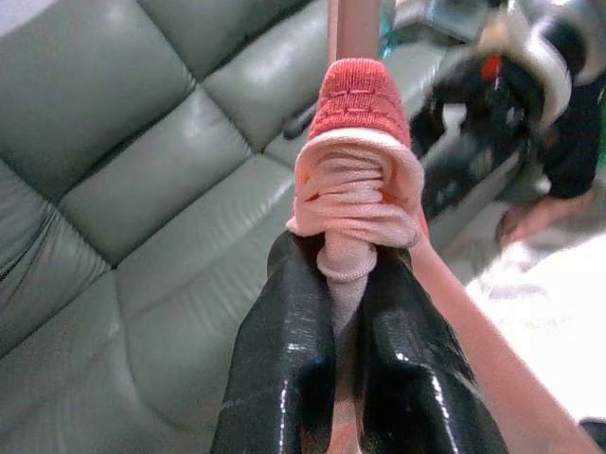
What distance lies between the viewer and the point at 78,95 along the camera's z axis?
927mm

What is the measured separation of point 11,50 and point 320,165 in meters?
1.14

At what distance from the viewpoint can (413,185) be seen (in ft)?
0.24

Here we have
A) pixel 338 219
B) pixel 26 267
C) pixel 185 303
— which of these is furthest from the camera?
pixel 26 267

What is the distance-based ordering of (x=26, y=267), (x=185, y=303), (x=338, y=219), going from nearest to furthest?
(x=338, y=219) < (x=185, y=303) < (x=26, y=267)

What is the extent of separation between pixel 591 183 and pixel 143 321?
1.08 m

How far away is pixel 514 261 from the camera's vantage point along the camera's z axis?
96.7cm

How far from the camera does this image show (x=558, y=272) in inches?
36.06

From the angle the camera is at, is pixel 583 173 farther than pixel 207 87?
No

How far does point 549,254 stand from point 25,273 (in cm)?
129.2

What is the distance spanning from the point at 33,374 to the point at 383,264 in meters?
1.02

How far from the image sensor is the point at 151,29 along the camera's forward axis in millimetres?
990

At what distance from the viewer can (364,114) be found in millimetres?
72

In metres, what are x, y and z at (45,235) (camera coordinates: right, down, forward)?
(-0.666, 0.021, 0.965)

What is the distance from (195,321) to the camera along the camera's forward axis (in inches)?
28.36

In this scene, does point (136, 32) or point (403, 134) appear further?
point (136, 32)

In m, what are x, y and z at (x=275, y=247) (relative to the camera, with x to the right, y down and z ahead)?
(-0.007, 0.004, 0.080)

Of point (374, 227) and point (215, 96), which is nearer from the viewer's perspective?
point (374, 227)

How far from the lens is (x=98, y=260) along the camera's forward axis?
100.3cm

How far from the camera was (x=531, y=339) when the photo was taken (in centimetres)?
85.8

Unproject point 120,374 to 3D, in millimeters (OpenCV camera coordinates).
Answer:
(-348, 274, 708)

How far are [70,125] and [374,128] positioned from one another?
3.538 ft
